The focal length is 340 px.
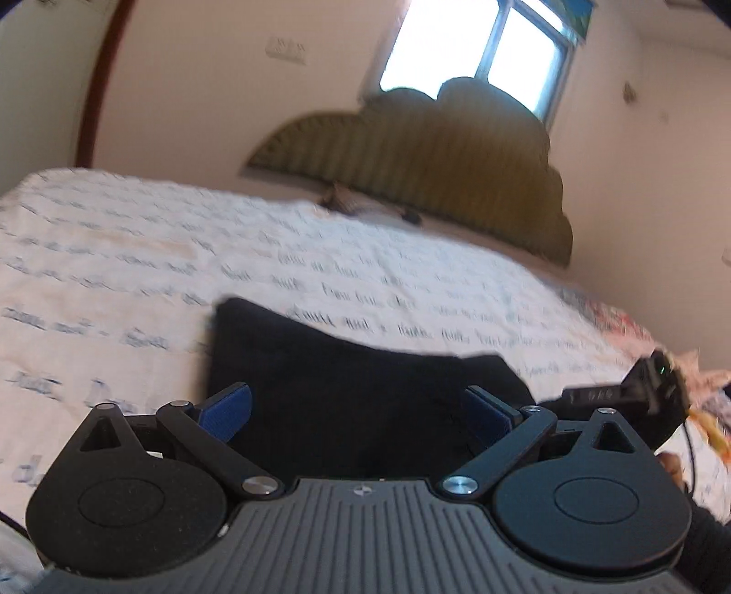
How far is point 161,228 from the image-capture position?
39.1 centimetres

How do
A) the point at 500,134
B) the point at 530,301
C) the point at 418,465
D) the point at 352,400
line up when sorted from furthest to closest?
the point at 500,134
the point at 530,301
the point at 352,400
the point at 418,465

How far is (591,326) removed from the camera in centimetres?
76.1

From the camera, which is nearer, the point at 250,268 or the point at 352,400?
the point at 352,400

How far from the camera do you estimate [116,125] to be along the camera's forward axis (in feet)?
3.380

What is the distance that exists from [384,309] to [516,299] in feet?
1.290

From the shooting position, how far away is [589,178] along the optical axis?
189.0 centimetres

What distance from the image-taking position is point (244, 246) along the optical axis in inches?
17.03

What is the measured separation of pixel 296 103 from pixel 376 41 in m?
0.487

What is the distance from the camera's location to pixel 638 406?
0.182 meters

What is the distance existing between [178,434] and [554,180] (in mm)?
2310

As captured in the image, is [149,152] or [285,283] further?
[149,152]

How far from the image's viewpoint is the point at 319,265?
46.5cm

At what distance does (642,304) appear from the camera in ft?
5.413

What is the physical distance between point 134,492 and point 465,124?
1792 mm

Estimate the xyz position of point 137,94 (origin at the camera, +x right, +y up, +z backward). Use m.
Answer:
(-0.941, 0.903, -0.997)

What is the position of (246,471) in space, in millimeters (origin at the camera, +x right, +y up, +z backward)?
(-25, -36, -65)
